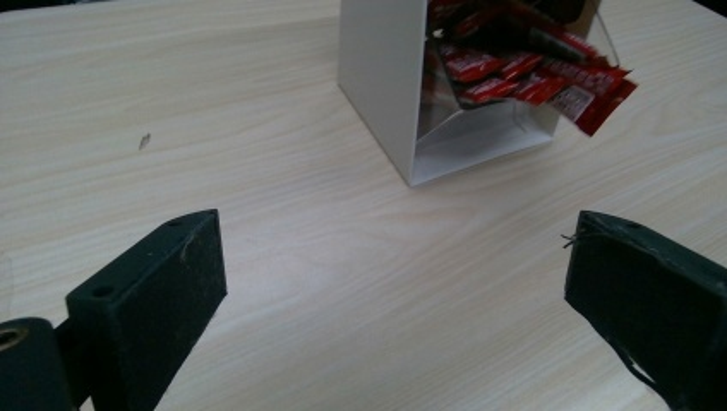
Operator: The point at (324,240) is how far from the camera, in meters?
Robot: 0.227 meters
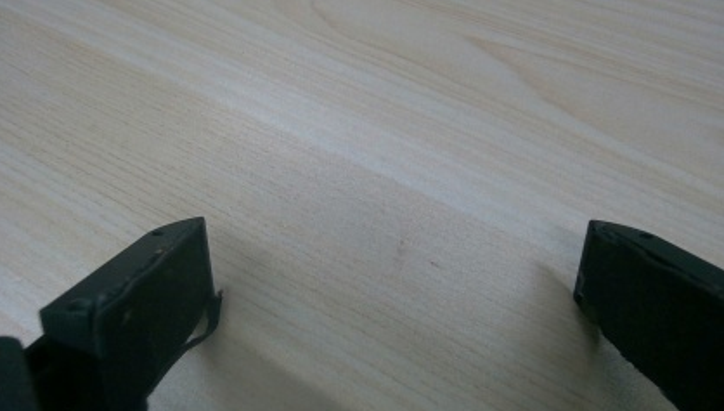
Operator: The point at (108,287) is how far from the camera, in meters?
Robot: 0.057 meters
